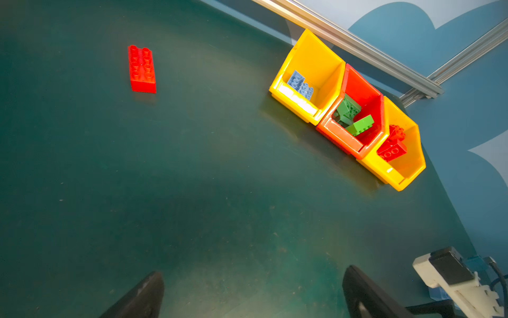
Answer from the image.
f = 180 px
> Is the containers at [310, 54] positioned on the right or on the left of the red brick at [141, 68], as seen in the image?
right
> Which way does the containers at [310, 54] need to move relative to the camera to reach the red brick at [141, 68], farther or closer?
closer
